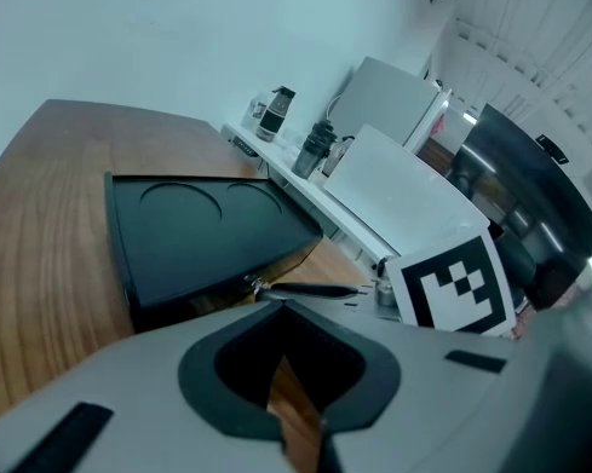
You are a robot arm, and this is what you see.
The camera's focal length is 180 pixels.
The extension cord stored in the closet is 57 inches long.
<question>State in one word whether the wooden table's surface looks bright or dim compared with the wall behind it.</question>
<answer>Dim</answer>
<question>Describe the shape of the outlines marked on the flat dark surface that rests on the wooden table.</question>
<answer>The outlines are round, like circles.</answer>
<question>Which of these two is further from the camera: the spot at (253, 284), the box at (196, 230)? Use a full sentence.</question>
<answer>Between the spot at (253, 284) and the box at (196, 230), the greater distance from the camera belongs to the spot at (253, 284).</answer>
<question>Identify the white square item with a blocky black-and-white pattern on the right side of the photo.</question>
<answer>It is a printed fiducial marker, like those used for camera tracking.</answer>
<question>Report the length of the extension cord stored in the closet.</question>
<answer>57 inches</answer>
